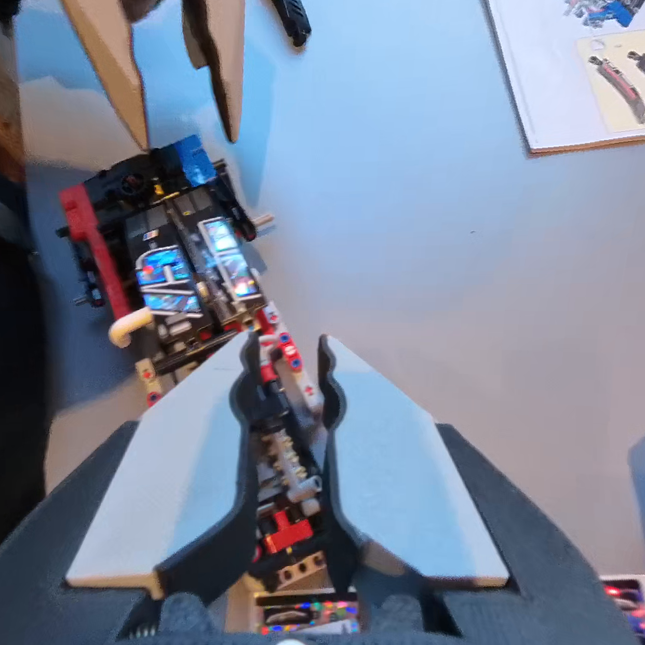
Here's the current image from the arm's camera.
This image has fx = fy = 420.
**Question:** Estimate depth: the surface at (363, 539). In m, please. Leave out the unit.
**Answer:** 0.065

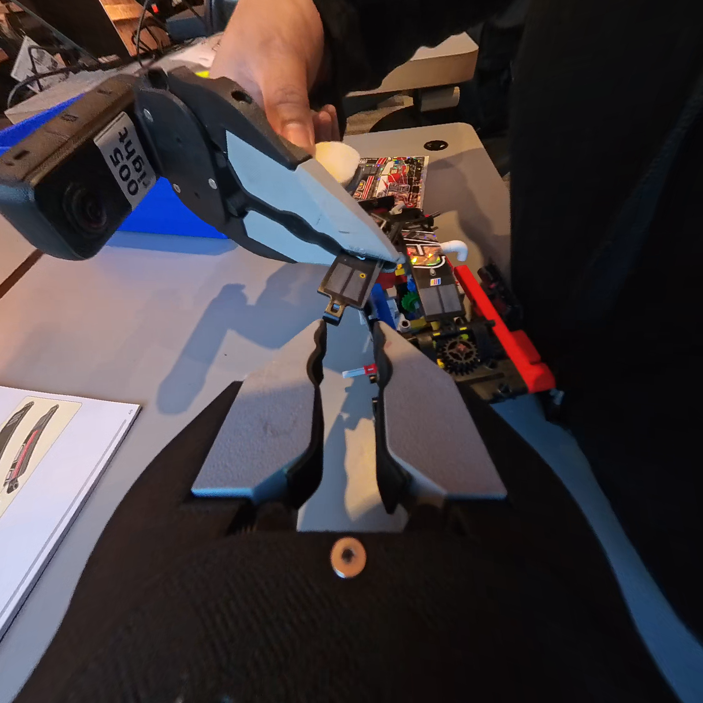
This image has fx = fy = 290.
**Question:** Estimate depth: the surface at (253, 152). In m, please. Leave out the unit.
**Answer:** 0.143

